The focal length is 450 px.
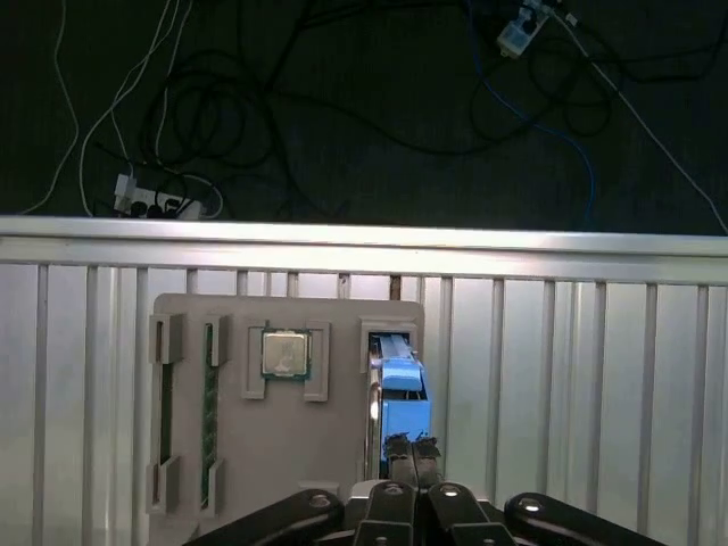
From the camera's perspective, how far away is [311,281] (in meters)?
0.35

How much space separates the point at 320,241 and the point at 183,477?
0.682 ft

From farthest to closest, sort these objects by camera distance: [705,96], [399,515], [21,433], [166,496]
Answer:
[705,96], [21,433], [166,496], [399,515]

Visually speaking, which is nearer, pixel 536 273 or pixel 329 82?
pixel 536 273

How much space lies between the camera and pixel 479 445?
0.35 meters

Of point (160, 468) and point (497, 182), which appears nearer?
point (160, 468)

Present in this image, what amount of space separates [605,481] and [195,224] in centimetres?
37.5

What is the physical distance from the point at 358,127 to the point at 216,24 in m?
0.46

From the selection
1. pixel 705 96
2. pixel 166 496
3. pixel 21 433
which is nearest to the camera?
pixel 166 496

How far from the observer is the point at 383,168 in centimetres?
115.4

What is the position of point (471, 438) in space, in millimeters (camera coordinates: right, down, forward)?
(83, 124, 346)

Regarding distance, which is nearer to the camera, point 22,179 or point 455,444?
point 455,444

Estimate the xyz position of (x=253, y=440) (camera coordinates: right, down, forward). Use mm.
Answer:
(-84, 124, 342)

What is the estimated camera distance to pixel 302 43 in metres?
1.15

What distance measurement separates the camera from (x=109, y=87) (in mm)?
1183

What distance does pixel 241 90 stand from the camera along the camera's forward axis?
1162mm

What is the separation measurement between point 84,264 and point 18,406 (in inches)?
4.86

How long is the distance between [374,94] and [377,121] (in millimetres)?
67

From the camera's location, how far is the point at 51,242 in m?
0.35

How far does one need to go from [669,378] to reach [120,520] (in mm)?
443

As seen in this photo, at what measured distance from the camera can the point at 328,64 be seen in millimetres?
1151

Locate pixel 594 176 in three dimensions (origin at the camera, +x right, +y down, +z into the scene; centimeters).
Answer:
(59.1, -26.0, 114.5)

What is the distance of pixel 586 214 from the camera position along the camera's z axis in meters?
1.15
